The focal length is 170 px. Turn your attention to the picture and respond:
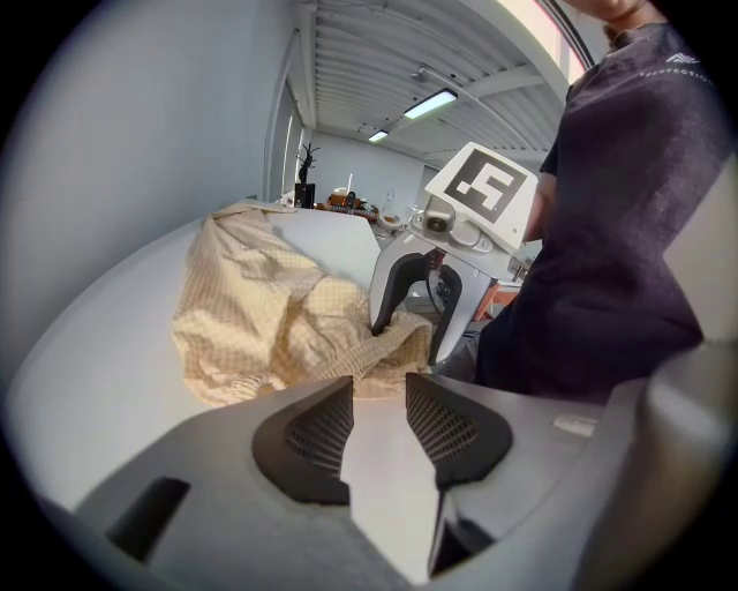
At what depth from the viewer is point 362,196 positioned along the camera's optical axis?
516.1 centimetres

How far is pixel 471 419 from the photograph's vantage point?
0.054 m

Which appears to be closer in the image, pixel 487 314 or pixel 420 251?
pixel 420 251

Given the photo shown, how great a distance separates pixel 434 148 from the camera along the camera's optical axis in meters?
3.592

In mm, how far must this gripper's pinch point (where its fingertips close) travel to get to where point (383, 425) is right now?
61

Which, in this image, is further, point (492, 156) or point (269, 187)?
point (269, 187)

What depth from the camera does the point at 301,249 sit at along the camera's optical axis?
0.326 metres

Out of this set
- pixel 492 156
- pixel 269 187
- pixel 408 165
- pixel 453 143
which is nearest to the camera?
pixel 492 156

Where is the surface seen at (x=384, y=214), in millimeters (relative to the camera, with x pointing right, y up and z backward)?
(376, 2720, -5676)

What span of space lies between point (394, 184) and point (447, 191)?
6.160 m

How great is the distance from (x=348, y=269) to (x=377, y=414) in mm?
231

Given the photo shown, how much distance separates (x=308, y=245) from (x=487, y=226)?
337mm

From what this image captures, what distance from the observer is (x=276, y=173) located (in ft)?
6.989

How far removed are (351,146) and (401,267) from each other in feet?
19.122

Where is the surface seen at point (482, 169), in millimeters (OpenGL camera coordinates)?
(86, 98, -107)

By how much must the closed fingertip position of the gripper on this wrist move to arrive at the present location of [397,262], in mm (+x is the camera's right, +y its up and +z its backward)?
(15, 83, -58)

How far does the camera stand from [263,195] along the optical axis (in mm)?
1400

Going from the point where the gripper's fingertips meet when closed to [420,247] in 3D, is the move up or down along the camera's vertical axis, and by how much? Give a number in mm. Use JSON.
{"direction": "up", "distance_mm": 97}

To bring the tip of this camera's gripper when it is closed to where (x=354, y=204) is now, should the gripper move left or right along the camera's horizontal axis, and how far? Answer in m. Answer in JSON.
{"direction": "left", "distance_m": 0.607}

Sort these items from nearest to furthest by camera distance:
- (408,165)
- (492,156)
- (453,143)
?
(492,156), (453,143), (408,165)

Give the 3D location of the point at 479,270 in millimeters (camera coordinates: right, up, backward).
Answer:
(92, 19, -137)

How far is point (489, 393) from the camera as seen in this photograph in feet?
0.220

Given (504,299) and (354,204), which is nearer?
(504,299)

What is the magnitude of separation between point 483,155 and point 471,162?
12 mm

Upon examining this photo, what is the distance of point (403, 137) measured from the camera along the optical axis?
353.9 cm

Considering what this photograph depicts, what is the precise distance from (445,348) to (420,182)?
6.527m

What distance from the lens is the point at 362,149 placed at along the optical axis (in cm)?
427.1
